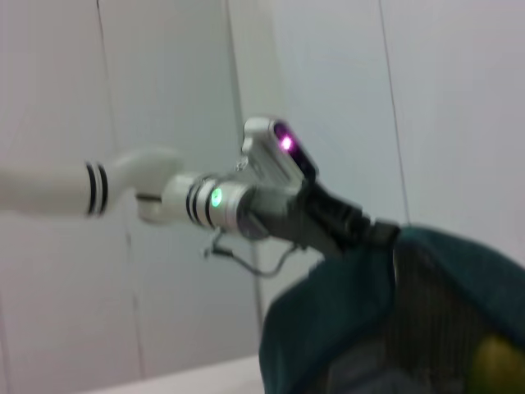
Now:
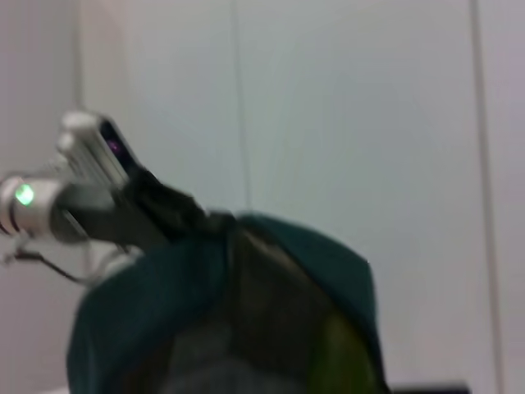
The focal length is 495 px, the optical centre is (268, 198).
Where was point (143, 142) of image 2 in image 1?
[301, 126]
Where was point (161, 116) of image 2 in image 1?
[318, 101]
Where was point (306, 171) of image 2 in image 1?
[469, 161]
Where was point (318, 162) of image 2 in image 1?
[482, 151]
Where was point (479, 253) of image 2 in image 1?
out of view
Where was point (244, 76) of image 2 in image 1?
[402, 62]
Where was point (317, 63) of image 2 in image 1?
[481, 48]
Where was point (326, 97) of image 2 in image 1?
[492, 83]
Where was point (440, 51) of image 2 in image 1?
out of view
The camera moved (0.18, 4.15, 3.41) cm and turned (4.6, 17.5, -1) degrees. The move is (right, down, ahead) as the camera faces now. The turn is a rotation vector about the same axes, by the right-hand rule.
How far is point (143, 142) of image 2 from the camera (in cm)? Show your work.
Same point in image 1: (301, 126)
Lens distortion: small
With the camera's turn undone = (301, 126) rotated by (-4.6, -17.5, 1) degrees = (149, 164)
Shift in y = 164 − 142 = 22 px
Pixels from centre = 164 − 198 = -34 px
Depth = (focal length × move down − pixels from centre × move ahead) ÷ shift = (495 × 4.15 − (-34) × 3.41) ÷ 22 = (2054.25 − (-115.94)) ÷ 22 = 2170.19 ÷ 22 = 98.6 cm
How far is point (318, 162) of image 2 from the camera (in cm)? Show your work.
Same point in image 1: (482, 151)
Lens distortion: small
With the camera's turn undone = (482, 151) rotated by (-4.6, -17.5, 1) degrees = (319, 195)
Shift in y = 195 − 162 = 33 px
Pixels from centre = 195 − 198 = -3 px
Depth = (focal length × move down − pixels from centre × move ahead) ÷ shift = (495 × 4.15 − (-3) × 3.41) ÷ 33 = (2054.25 − (-10.23)) ÷ 33 = 2064.48 ÷ 33 = 62.6 cm
